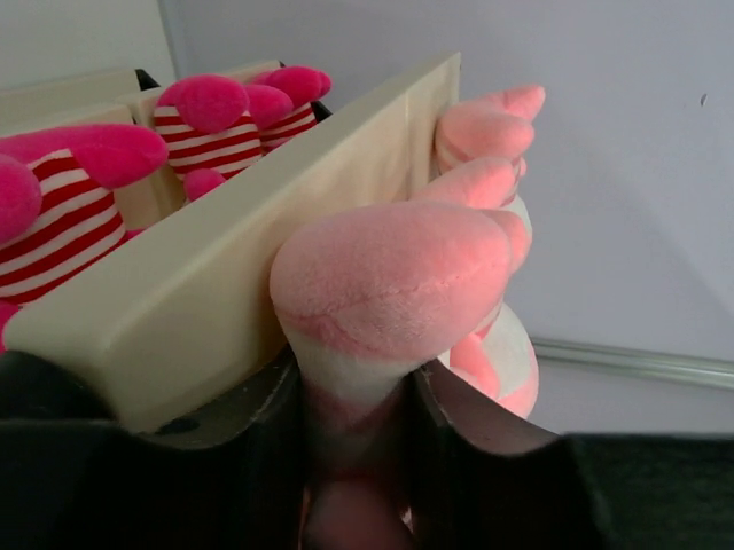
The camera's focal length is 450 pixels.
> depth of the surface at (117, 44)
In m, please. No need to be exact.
0.57 m
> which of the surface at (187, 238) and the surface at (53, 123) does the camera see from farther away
the surface at (53, 123)
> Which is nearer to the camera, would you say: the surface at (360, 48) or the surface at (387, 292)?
the surface at (387, 292)
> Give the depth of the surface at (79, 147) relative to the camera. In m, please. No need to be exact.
0.22 m
